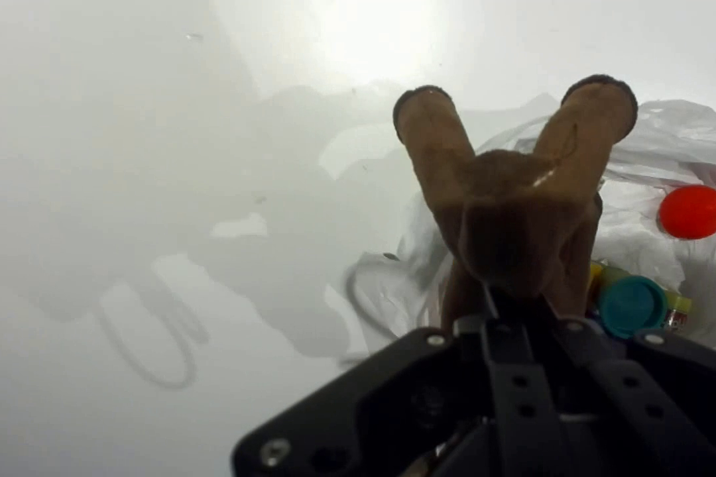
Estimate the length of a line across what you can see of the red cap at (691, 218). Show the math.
Physical size ≈ 4.2 cm
Endpoints: (691, 185), (691, 239)
Apparent size = 239 - 185 = 54 px
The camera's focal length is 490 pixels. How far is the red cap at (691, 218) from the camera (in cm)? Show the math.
Distance from the camera = focal length × physical size / apparent size = 490 × 4.2 / 54 = 38.1 cm
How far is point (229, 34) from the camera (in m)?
0.386
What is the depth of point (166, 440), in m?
0.480
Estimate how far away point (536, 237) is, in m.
0.130
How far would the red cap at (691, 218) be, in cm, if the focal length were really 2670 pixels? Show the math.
Distance from the camera = focal length × physical size / apparent size = 2670 × 4.2 / 54 = 207.7 cm
